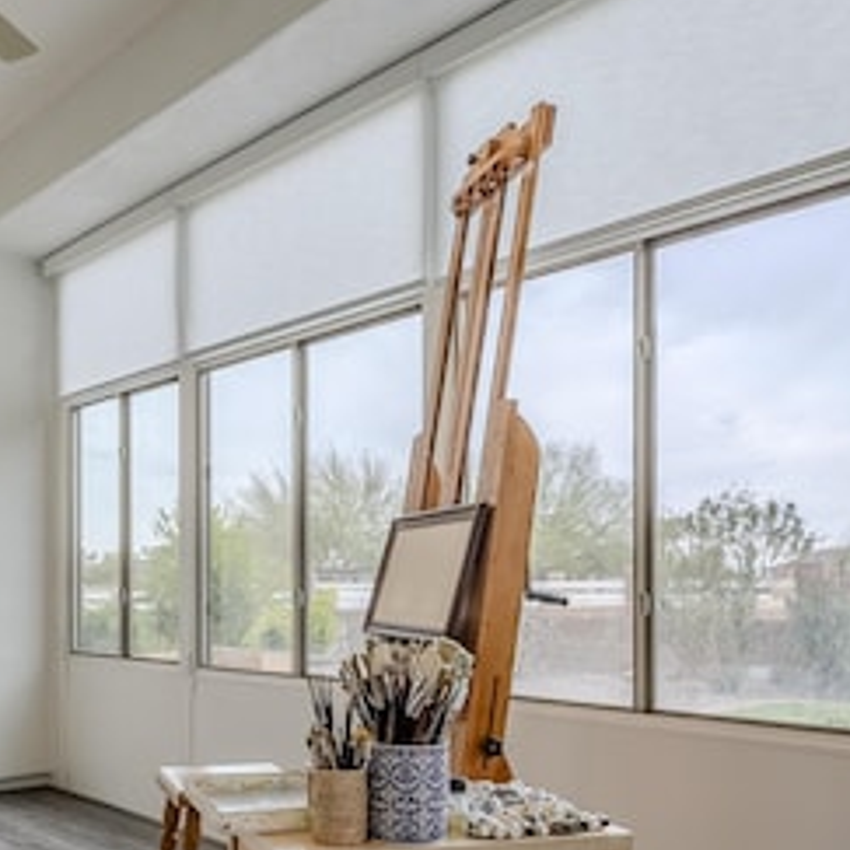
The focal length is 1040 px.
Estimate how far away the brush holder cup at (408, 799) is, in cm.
179.4
